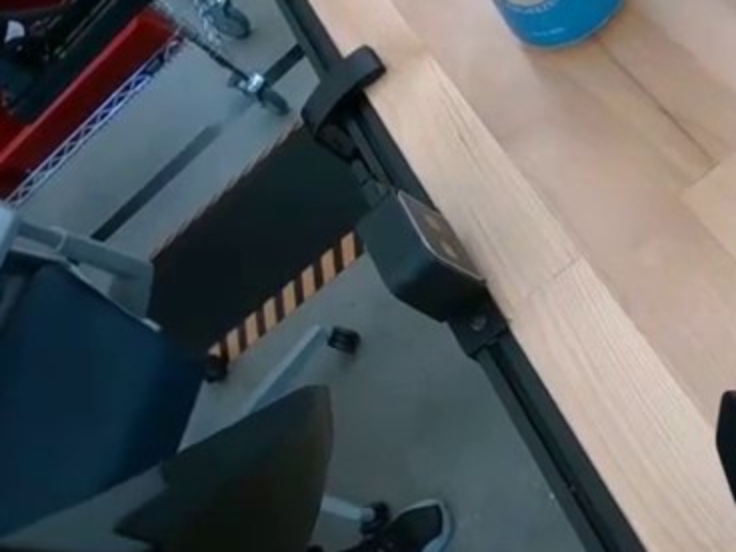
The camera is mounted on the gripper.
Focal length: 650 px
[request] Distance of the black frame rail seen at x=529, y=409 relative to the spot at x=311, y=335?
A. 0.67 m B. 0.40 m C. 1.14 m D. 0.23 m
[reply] C
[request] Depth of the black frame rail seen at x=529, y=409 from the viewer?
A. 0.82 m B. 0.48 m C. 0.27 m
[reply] C
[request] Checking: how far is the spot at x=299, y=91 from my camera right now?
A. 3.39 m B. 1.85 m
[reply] B
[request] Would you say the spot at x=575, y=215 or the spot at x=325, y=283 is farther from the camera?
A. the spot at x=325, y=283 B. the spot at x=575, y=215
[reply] A
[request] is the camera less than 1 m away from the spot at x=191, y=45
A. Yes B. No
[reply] B
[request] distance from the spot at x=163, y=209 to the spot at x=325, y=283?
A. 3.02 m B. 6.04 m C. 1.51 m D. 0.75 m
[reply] D
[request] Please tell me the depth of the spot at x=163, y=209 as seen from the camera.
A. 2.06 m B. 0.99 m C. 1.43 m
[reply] A
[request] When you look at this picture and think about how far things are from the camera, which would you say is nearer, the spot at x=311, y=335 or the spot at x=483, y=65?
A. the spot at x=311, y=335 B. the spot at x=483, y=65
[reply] B
